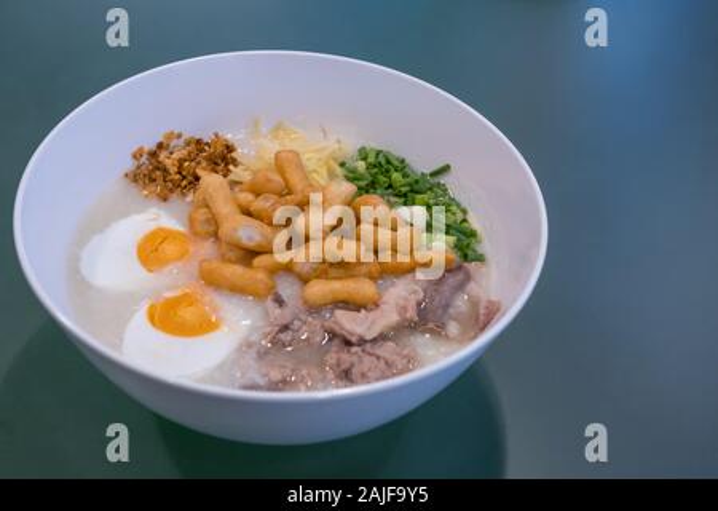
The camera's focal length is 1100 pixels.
Let me know the depth of the fried dough stick piece at (233, 217). Roughly is fine. Tell me briefly.
Depth: 40 cm.
Is the bowl rim further away from the camera than the sliced pork at (378, 316)?
No
Give me the direct distance from the point at (90, 438) to the sliced pork at (378, 316). Roughly is fine. Tell me briefly.
~11 cm
From the camera, how far is the point at (90, 438)? Roughly is fine. Tell me briefly.
The depth is 37 cm.
